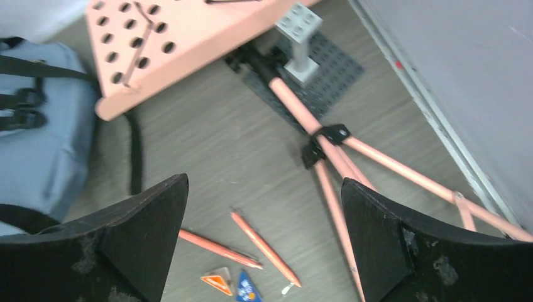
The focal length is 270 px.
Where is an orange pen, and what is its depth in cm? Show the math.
Pixel: (252, 234)
Opposite edges: (232, 212), (300, 287)
Size in the image = √((300 − 232)² + (287 − 212)²) = 101 px
Actual size ≈ 14.0 cm
Distance from the camera = focal length × actual size / size in the image = 270 × 14.0 / 101 = 37.4 cm
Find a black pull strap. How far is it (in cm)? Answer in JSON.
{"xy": [21, 217], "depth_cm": 36.1}
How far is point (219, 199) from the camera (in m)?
0.41
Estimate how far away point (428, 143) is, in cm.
37.1
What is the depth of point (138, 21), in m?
0.41
